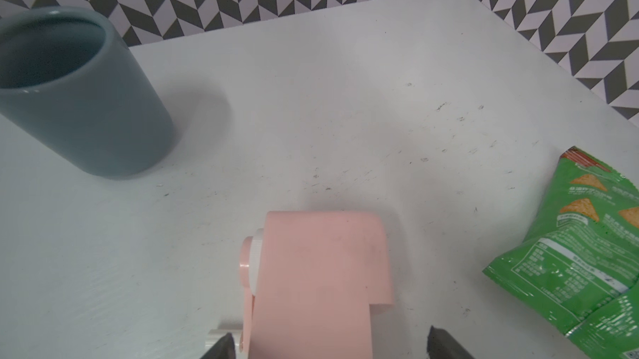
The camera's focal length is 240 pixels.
Please tell me how far I should go up or down in the tool frame to center on the grey-blue cup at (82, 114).
(A) 70 mm down (B) 70 mm up
Answer:
(B)
Along the line the hand is pointing, how far ahead of the fingertips does the grey-blue cup lie?
(A) 334 mm (B) 45 mm (C) 87 mm (D) 171 mm
Answer:
(C)
According to the camera on the gripper, do we move up or down to point at the pink sharpener?
(A) up (B) down
Answer:
(A)
Operator question: is the grey-blue cup to the gripper's left in this view?
(A) Yes (B) No
Answer:
(A)
